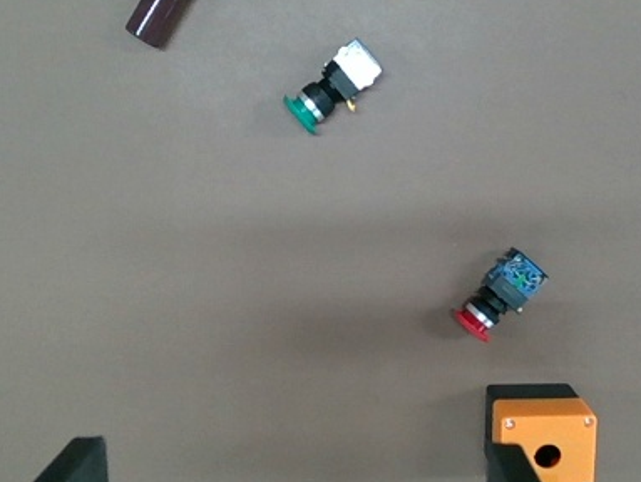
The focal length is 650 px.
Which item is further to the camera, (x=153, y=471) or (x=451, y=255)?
(x=153, y=471)

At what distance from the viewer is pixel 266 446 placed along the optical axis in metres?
0.602

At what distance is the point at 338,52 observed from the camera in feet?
1.654

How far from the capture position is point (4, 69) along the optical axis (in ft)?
1.784

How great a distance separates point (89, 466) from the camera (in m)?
0.144

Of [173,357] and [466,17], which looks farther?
[173,357]

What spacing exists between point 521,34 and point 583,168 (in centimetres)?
12.4

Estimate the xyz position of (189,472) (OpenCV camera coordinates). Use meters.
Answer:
(-0.121, 0.215, 0.611)

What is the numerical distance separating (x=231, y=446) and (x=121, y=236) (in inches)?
8.48

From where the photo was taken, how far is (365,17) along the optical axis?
0.520 m

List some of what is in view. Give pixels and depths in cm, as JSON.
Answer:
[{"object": "orange box", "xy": [548, 435], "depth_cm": 52.1}]

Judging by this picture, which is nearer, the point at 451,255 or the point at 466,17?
the point at 466,17

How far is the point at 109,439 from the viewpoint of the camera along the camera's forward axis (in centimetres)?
60.8

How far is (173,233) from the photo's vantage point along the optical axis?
1.854 feet

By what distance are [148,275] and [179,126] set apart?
0.133m

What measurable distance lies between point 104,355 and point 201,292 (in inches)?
4.25

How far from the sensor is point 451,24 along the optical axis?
0.518m

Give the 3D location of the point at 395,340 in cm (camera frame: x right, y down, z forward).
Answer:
(6.7, 8.8, 57.5)
